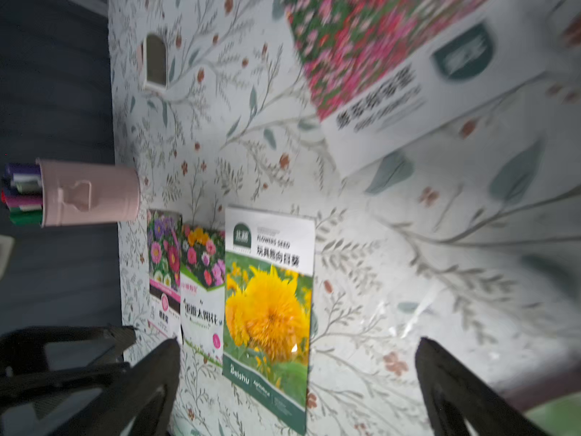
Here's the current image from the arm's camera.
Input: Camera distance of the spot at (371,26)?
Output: 15.4 cm
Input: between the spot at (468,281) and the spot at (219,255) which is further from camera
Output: The spot at (219,255)
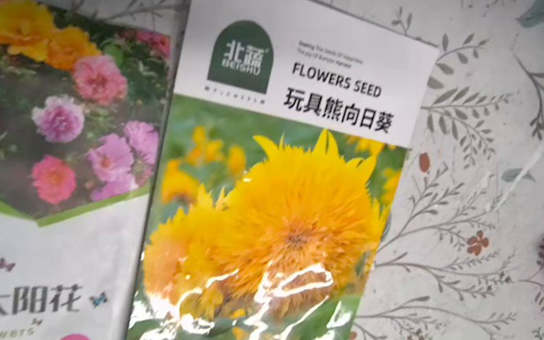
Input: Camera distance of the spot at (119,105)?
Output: 15.2 cm
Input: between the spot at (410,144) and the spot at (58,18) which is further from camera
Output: The spot at (410,144)
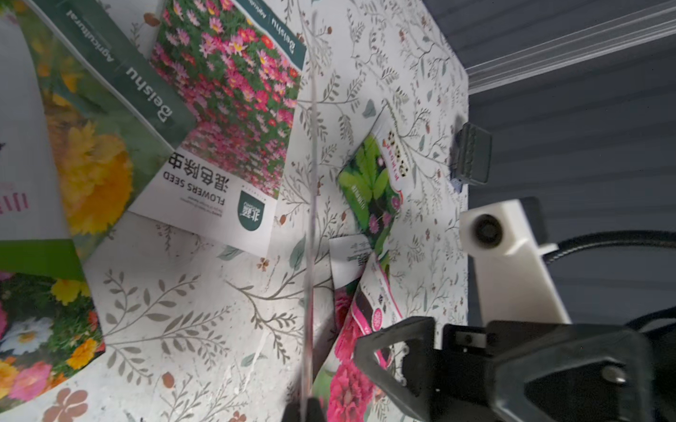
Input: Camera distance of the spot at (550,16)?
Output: 62.0 cm
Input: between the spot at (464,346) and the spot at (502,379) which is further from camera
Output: The spot at (464,346)
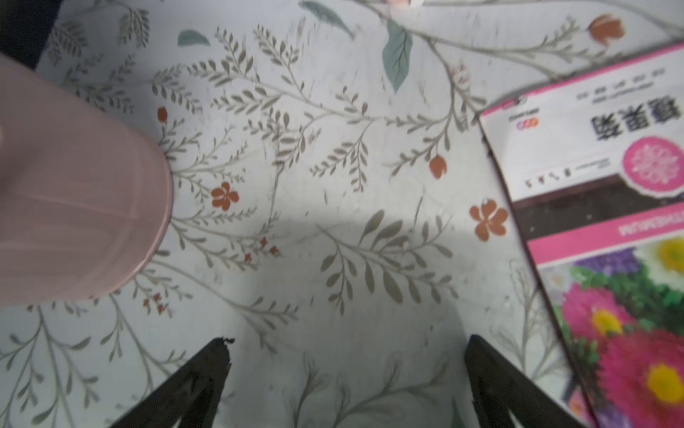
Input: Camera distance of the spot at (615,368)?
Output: 9.0 cm
